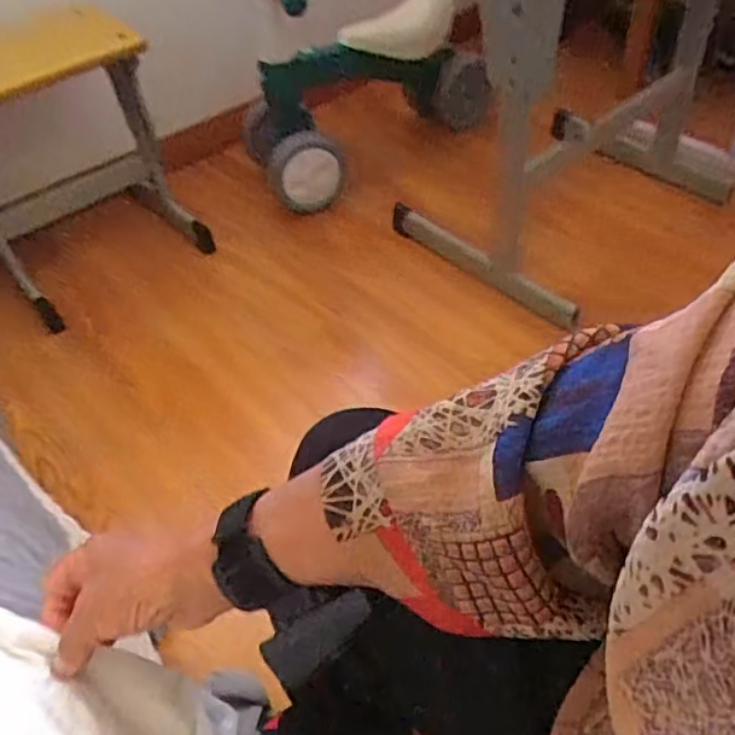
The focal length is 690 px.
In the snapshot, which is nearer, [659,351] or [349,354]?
[659,351]

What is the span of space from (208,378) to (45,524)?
568 millimetres

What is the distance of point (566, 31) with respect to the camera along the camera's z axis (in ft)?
3.63

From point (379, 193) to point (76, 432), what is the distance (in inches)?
30.99

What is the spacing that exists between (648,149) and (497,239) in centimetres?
50.8

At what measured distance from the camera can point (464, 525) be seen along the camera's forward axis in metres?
0.30

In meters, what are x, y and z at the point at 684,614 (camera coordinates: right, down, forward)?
(0.093, 0.072, 0.199)

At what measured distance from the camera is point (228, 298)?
1.26 m

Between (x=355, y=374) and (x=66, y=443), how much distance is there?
1.483 ft

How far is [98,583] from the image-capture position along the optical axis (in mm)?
389

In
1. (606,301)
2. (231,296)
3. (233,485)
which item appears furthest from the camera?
(606,301)

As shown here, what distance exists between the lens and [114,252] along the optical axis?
4.480 feet

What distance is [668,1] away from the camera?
4.166 feet

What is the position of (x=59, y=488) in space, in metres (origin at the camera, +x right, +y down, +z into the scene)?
(-0.440, 0.173, 1.002)

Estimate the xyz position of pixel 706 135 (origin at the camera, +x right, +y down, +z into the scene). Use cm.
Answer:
(78.8, -53.8, 159.9)

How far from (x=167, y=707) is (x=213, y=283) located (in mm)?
955

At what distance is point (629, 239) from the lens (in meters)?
1.35

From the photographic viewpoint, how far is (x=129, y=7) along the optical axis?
1.47m

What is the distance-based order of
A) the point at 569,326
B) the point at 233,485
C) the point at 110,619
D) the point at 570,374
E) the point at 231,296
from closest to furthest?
the point at 570,374 → the point at 110,619 → the point at 233,485 → the point at 569,326 → the point at 231,296

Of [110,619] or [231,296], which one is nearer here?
[110,619]

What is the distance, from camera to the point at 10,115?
124.7 cm

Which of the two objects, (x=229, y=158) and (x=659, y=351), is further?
(x=229, y=158)

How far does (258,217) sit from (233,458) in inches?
23.54
